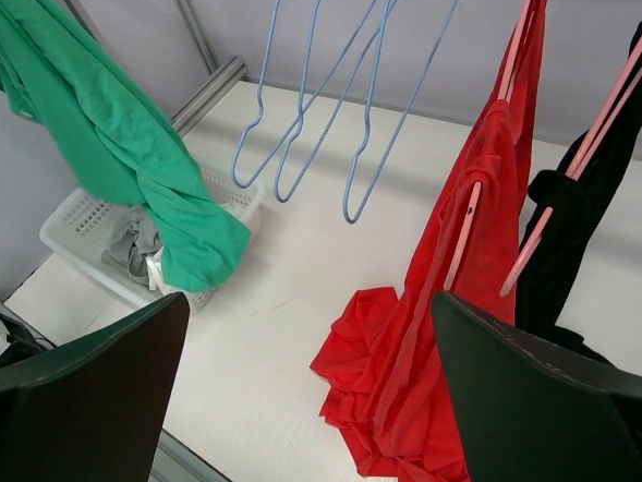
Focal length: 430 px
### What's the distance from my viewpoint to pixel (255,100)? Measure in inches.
39.2 inches

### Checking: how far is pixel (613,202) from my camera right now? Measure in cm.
65.3 centimeters

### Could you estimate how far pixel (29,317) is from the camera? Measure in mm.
749 millimeters

